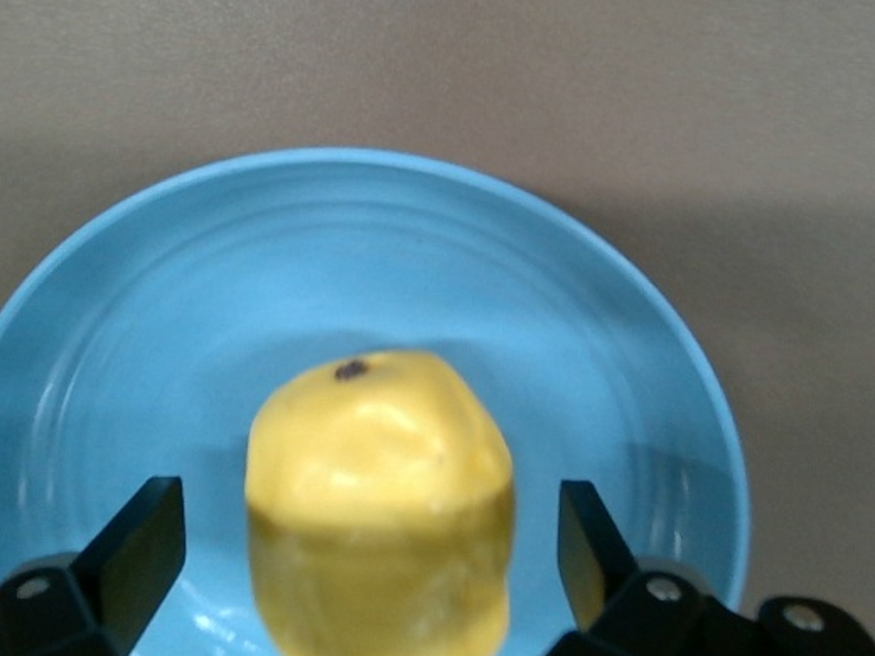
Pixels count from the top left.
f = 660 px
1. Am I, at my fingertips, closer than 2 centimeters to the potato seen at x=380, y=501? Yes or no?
No
